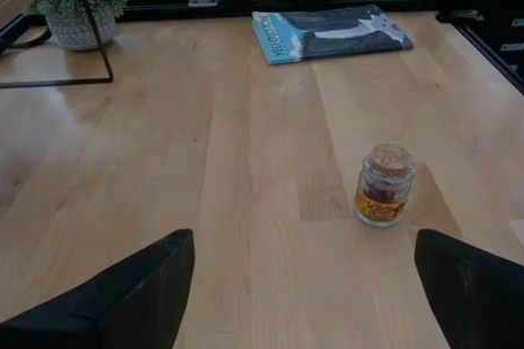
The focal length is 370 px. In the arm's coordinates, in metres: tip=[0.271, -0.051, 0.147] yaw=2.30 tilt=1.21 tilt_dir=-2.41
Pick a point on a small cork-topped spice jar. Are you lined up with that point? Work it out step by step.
Small cork-topped spice jar: pixel (388, 171)
Spot straight below the gripper: below the picture
Offset right in the picture ≈ 0.074 m
Offset up in the picture ≈ 0.140 m
Picture right, in the arm's axes = (cos(yaw), sin(yaw)) = (cos(2.30), sin(2.30)) = (-0.666, 0.746)
Picture up, in the arm's axes = (-sin(yaw), cos(yaw)) = (-0.746, -0.666)
Move = offset right × picture right + offset up × picture up = 0.074 × (-0.666, 0.746) + 0.140 × (-0.746, -0.666) = (-0.154, -0.038) m
New position = tip + move = (0.271, -0.051) + (-0.154, -0.038) = (0.117, -0.089) m
Distance to move = √((-0.154)² + (-0.038)²) = 0.159 m
Lined up (within 0.02 m)? 0.159 ≥ 0.02, so no
